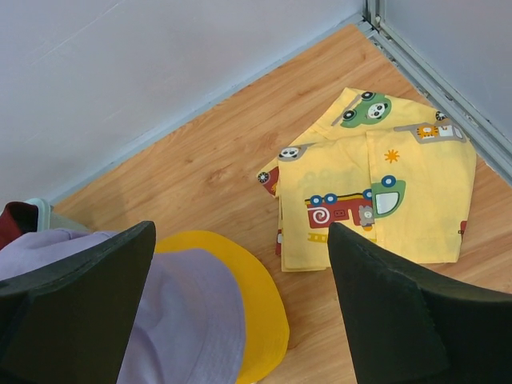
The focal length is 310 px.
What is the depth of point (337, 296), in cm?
42.6
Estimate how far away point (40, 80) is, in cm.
49.2
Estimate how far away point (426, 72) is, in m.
0.54
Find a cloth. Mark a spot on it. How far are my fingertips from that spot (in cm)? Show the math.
Where the fingertips would meet: pixel (240, 230), depth ≈ 14.9 cm
Cloth: pixel (388, 171), depth ≈ 43.6 cm
Ahead = object depth − fingertip depth = 43.6 − 14.9 = 28.7 cm
Right of the fingertips ≈ 19.6 cm
Down from the fingertips ≈ -4.5 cm
Total distance = √(ahead² + right² + down²) = √(28.7² + 19.6² + (-4.5)²) = 35.0 cm
